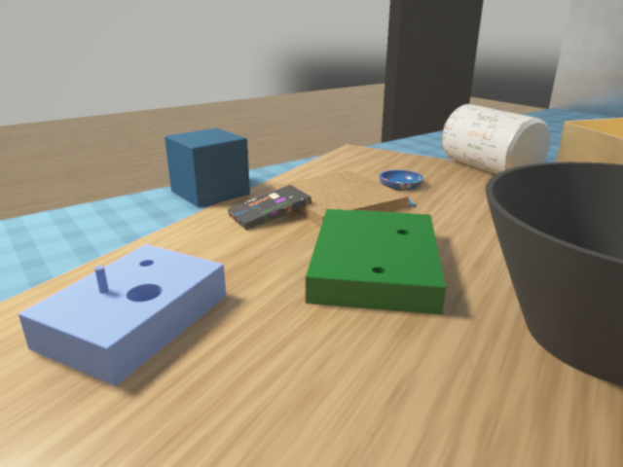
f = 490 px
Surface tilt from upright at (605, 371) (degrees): 25
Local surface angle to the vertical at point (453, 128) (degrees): 19
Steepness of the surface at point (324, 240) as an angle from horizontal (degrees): 0
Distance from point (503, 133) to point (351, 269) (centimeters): 32.1
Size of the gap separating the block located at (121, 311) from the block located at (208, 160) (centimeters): 13.5
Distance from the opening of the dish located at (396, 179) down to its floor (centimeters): 0.8
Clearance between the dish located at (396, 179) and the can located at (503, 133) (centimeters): 7.8
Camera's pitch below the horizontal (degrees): 25
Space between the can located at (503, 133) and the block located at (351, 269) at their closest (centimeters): 18.1
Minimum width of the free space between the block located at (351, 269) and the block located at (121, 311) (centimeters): 5.7
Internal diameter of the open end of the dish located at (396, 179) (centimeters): 4.5
